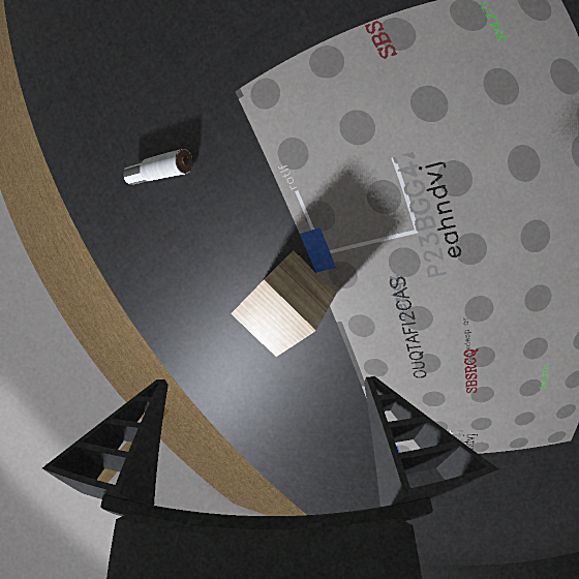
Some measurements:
Tell me the distance from the viewpoint to point 409,312. Answer in inches.
Roughly 7 inches
Tell me the distance from the viewpoint to point 291,195. Answer in inches.
Roughly 7 inches
Tell me the distance from the viewpoint to the battery near 159,166. Answer in inches.
Roughly 7 inches
Tell me the distance from the viewpoint to the cube near 285,305. Answer in inches.
Roughly 7 inches
Tell me the distance from the viewpoint to point 557,311. Answer in inches.
Roughly 5 inches
